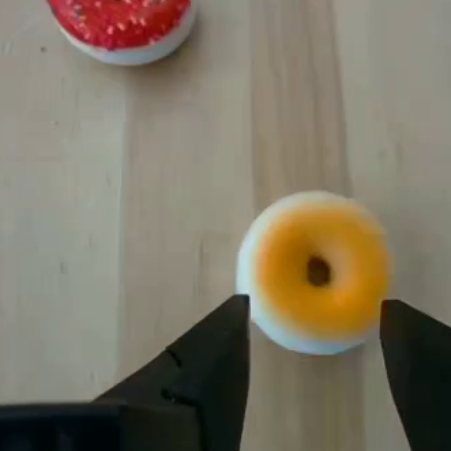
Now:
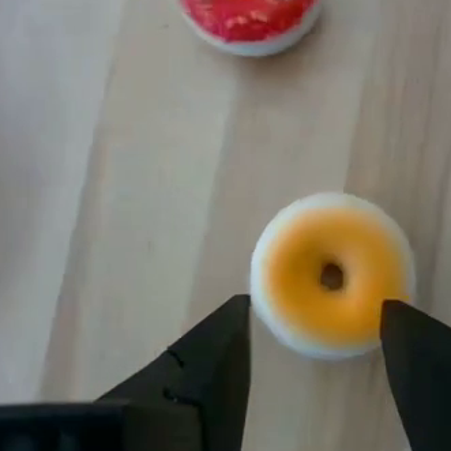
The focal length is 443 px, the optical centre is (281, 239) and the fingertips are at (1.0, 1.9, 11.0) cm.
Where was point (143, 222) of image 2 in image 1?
[52, 247]
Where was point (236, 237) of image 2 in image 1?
[157, 245]
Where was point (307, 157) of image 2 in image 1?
[211, 156]
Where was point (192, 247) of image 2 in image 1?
[112, 261]
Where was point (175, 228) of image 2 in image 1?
[89, 246]
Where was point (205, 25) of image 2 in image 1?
[84, 37]
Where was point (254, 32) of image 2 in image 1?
[136, 37]
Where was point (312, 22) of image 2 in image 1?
[191, 24]
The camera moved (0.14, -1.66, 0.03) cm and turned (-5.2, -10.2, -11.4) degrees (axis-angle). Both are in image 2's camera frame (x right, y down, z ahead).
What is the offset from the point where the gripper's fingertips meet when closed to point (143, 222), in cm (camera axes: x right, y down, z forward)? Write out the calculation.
Match in image 1: (52, 247)
Lens distortion: small
Without the rotation = (52, 247) rotated by (5.2, 10.2, 11.4) degrees = (149, 173)
Parallax in y = 173 - 222 = -49 px
Pixels from centre = 173 - 239 = -66 px
Depth = (focal length × move down - pixels from centre × move ahead) / parallax = (443 × (-1.66) - (-66) × 0.03) / (-49) = (-735.38 - (-1.98)) / (-49) = -733.4 / (-49) = 15.0 cm
Right of the camera = (x - centre x) × depth / focal length = (143 - 281) × 15.0 / 443 = -4.7 cm
Down from the camera = (y - centre y) × depth / focal length = (222 - 239) × 15.0 / 443 = -0.6 cm
Offset = (right, down, depth) - fingertips = (-4.7, -0.6, 15.0) - (1.0, 1.9, 11.0) = (-5.7, -2.5, 4.0) cm
If I closed now, would that point be between the fingertips? no
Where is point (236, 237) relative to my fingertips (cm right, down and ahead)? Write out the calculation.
Match in image 1: (157, 245)
Lens distortion: small
Without the rotation = (157, 245) rotated by (5.2, 10.2, 11.4) degrees = (243, 189)
Parallax in y = 189 - 237 = -48 px
Pixels from centre = 189 - 239 = -50 px
Depth = (focal length × move down - pixels from centre × move ahead) / parallax = (443 × (-1.66) - (-50) × 0.03) / (-48) = (-735.38 - (-1.5)) / (-48) = -733.88 / (-48) = 15.3 cm
Right of the camera = (x - centre x) × depth / focal length = (236 - 281) × 15.3 / 443 = -1.6 cm
Down from the camera = (y - centre y) × depth / focal length = (237 - 239) × 15.3 / 443 = -0.1 cm
Offset = (right, down, depth) - fingertips = (-1.6, -0.1, 15.3) - (1.0, 1.9, 11.0) = (-2.6, -2.0, 4.3) cm
If I closed now, would that point be between the fingertips? no
